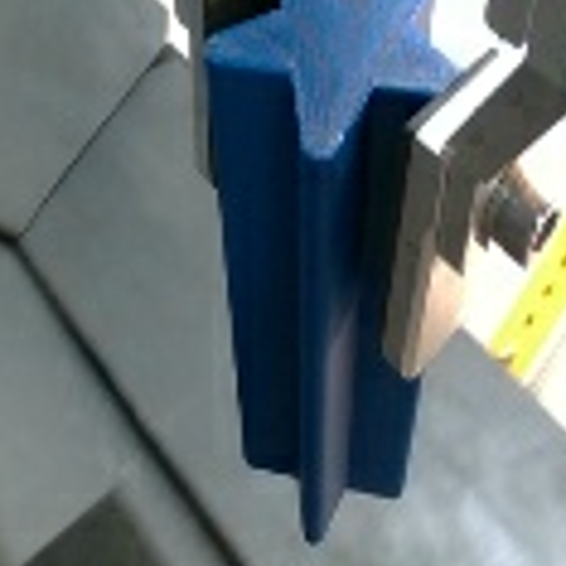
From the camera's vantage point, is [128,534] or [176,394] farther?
[176,394]

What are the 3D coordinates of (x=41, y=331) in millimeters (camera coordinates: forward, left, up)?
(438, 140, -22)

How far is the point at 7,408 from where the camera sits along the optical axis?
1.123ft

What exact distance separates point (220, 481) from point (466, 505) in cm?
13.3

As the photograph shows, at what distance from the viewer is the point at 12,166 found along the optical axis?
50.6 centimetres

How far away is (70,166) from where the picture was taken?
0.553m

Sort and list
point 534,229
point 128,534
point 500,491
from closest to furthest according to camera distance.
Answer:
point 534,229 < point 128,534 < point 500,491

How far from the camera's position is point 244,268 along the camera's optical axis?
132mm

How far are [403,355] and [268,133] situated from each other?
0.034 metres

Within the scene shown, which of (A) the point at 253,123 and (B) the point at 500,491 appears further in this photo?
(B) the point at 500,491

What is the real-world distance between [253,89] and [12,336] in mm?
323

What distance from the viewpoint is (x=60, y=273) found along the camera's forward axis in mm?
491

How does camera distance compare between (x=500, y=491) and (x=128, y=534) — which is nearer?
(x=128, y=534)

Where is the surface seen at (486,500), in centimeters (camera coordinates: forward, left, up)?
(40.6, -11.1, -8.9)

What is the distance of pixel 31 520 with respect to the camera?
0.289m

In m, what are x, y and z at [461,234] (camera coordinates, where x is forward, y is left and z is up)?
(0.108, -0.025, 0.005)

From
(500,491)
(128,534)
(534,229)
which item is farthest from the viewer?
(500,491)

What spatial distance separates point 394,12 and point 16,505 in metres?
0.221

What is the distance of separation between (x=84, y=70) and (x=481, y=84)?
50.8 cm

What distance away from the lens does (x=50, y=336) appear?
1.467ft

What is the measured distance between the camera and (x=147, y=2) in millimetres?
646

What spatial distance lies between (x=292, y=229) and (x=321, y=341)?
15 millimetres

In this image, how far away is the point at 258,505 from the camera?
394 mm
